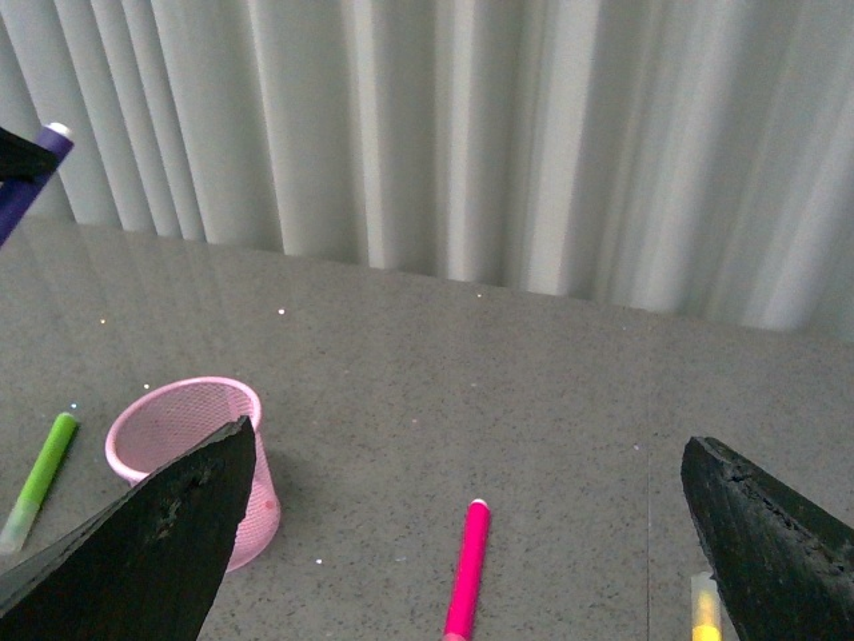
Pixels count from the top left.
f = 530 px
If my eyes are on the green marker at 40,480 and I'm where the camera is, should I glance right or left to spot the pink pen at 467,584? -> right
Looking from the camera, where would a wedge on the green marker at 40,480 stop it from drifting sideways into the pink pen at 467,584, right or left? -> right
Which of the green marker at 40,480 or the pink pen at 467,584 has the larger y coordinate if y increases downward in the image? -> the pink pen
